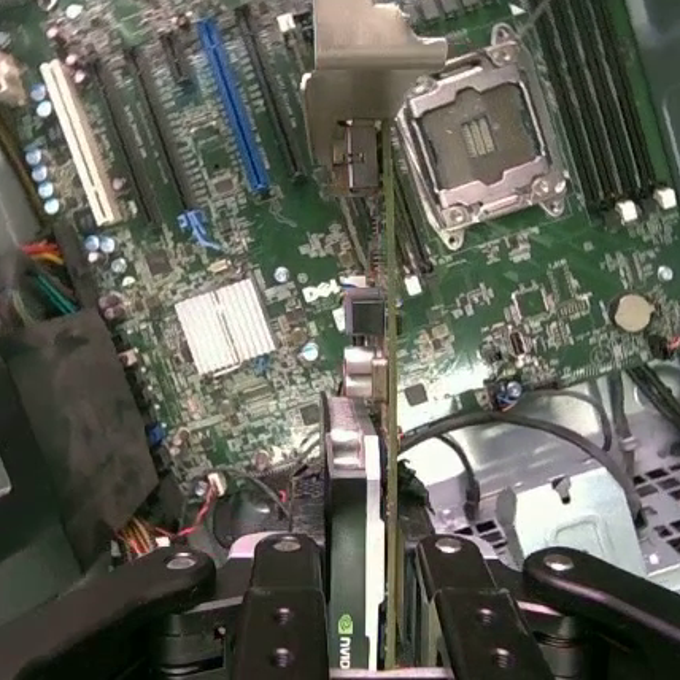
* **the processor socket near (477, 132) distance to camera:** 0.324 metres
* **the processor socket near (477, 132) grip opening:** 0.075 metres
